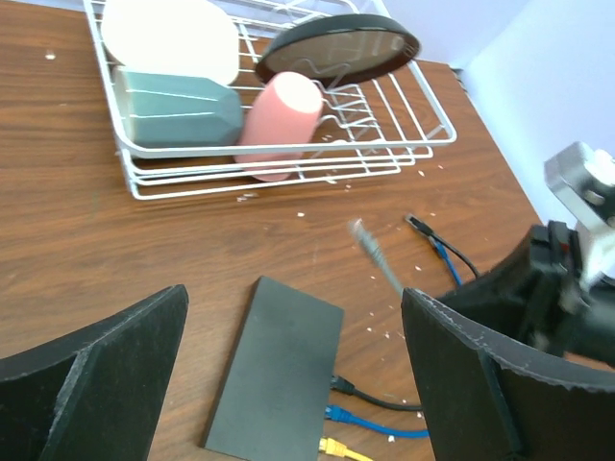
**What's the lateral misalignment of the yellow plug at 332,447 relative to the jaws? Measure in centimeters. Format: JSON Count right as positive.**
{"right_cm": 2.5}

